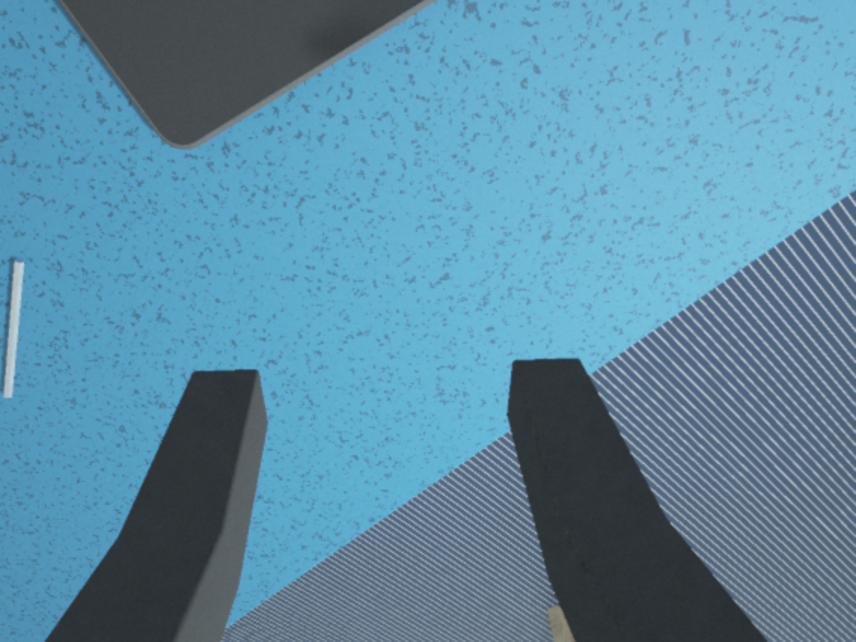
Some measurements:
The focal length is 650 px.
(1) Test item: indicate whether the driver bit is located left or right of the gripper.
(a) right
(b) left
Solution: b
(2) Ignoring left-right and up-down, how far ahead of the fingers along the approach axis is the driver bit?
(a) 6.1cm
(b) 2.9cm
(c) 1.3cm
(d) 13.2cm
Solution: d
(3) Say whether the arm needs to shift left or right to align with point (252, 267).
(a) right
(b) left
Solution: b
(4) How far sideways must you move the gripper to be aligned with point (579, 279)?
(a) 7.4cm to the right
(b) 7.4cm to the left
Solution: a
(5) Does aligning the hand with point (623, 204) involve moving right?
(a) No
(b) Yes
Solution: b
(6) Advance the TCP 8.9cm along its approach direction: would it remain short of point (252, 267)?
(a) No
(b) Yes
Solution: b
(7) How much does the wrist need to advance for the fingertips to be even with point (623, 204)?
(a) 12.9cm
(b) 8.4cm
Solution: a
